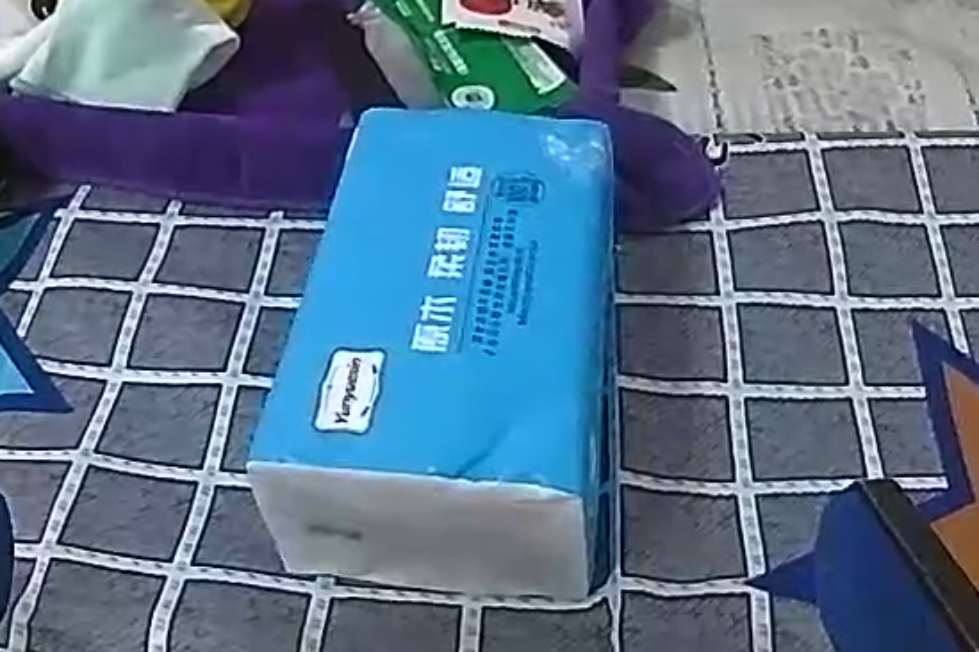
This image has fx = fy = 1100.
Operator: Looking at the gripper camera image, is the blue tissue pack wider than 200 millimetres? True or false?
Robot: False
Operator: Seen from the camera, does the green packet have to move closer or farther to get over to the blue tissue pack?
Robot: Closer
Operator: To bring the green packet over to the blue tissue pack, does the robot need to move it down or up in the image?
Robot: Down
